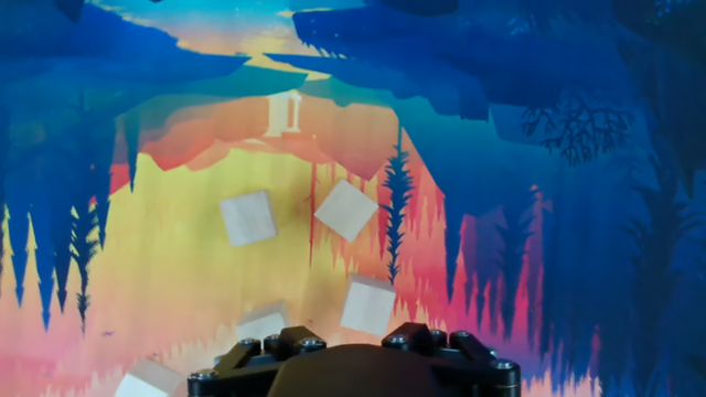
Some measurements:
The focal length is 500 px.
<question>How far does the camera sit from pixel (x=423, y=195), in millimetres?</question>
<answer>Pixel (x=423, y=195) sits about 350 millimetres away.</answer>
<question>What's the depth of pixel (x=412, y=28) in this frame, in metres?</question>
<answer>Its depth is about 0.339 metres.</answer>
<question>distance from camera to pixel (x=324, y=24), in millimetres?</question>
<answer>It's about 336 millimetres away.</answer>
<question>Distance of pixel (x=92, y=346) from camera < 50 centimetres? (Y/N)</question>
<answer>Y.</answer>
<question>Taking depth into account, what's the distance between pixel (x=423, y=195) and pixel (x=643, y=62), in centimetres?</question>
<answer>18.2 centimetres or so.</answer>
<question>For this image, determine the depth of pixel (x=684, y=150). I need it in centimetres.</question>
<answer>About 35.9 centimetres.</answer>
